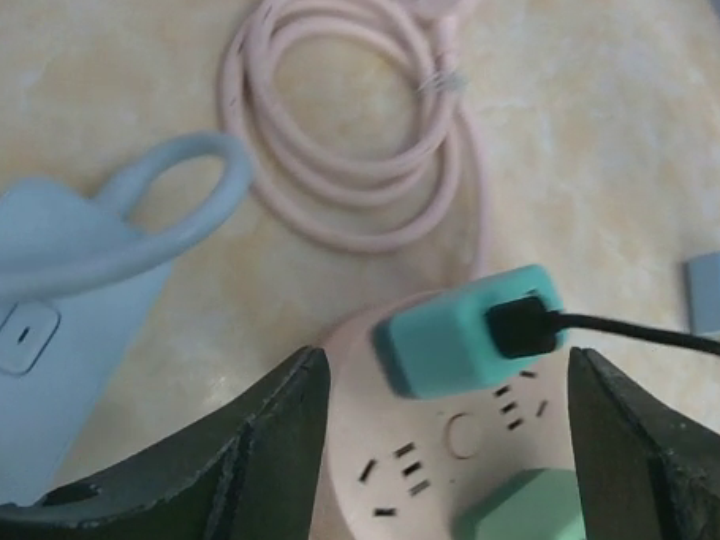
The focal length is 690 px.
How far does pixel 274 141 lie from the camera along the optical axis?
0.247m

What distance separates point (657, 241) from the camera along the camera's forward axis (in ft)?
1.142

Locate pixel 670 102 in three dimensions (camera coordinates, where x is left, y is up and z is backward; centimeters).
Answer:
(-18.3, 9.9, -38.3)

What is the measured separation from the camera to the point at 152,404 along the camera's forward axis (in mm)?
211

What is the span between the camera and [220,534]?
80mm

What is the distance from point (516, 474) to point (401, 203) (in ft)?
0.365

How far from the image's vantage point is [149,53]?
0.771 feet

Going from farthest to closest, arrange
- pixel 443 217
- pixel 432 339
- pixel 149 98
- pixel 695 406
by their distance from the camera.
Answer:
pixel 695 406
pixel 443 217
pixel 149 98
pixel 432 339

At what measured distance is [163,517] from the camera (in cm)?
6.6

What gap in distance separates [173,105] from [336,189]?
6.1cm

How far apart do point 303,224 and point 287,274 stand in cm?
1.9

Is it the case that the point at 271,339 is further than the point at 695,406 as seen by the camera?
No

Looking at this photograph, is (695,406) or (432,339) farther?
(695,406)

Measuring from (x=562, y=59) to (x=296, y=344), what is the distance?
21.1 centimetres

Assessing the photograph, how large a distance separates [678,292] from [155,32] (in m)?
0.276

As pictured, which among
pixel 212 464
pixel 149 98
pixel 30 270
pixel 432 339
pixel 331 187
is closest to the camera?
pixel 212 464

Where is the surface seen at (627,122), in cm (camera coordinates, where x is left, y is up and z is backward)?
(-14.6, 8.1, -35.9)

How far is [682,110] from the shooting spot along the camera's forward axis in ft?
1.274

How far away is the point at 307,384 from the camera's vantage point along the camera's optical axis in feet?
0.417

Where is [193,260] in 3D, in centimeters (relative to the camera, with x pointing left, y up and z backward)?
(5.2, 0.3, -22.7)

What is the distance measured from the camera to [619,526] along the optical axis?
0.329 feet
